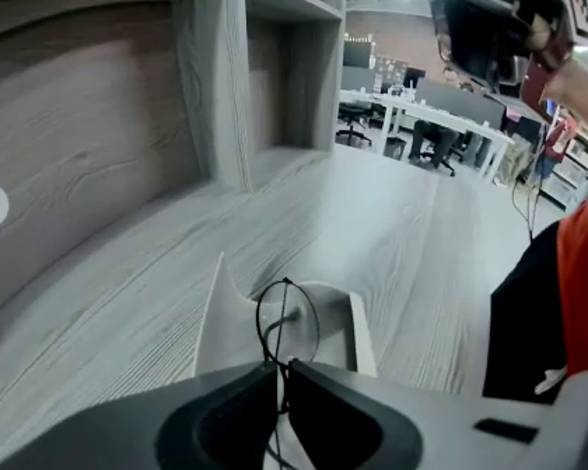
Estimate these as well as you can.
What's the camera's distance to the spot at pixel (461,174)?
193.0 cm

Checking: how far is the spot at pixel (339,362) from my camera right now?
13.5 cm

For this image, determine the depth of the spot at pixel (387,98).
157.3 cm

what is distance of the spot at pixel (143,200) to the camera
28.1 cm

Compare the depth of the spot at pixel (297,165) and the spot at pixel (178,123). Which is farther?
the spot at pixel (297,165)

Find the depth of the spot at pixel (91,155).
19.6 cm

